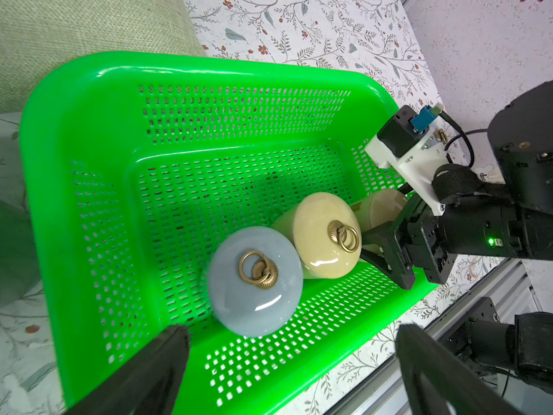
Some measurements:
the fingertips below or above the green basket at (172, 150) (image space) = Below
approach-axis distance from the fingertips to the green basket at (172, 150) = 0.192m
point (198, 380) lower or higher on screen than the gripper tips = Lower
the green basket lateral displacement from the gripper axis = 0.141m to the left
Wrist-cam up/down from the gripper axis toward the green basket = Up
